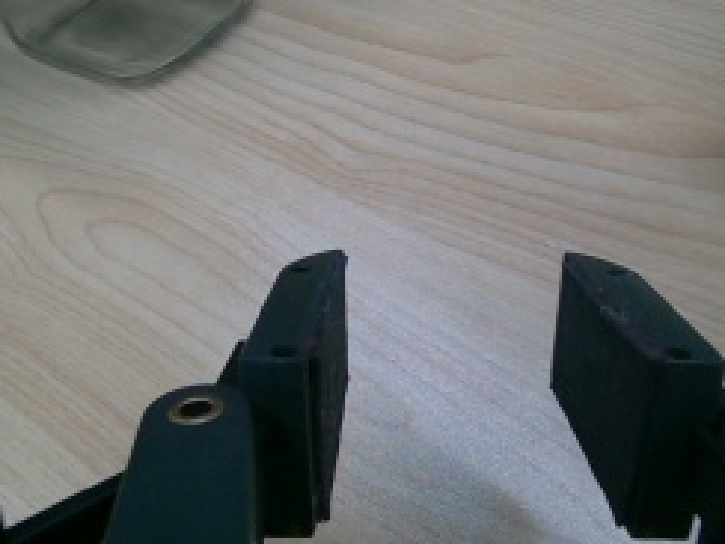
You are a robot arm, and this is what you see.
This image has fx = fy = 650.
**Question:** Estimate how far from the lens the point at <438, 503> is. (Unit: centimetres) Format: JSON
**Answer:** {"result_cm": 12.2}

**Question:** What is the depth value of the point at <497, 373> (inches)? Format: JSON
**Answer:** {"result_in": 5.5}

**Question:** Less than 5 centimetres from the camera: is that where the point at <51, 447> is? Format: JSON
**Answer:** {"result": false}

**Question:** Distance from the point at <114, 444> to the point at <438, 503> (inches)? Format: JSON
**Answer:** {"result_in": 2.7}

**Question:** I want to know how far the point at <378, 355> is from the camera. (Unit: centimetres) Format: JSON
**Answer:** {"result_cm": 14.5}

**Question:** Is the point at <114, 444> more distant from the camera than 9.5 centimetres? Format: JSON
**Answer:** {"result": true}

